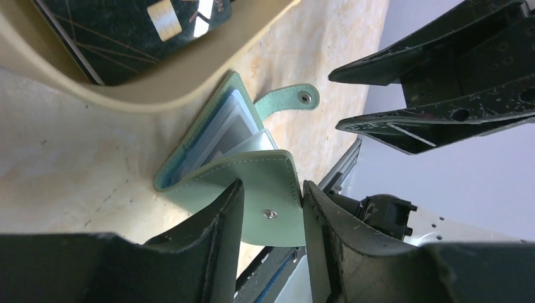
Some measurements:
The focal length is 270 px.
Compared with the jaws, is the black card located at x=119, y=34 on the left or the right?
Left
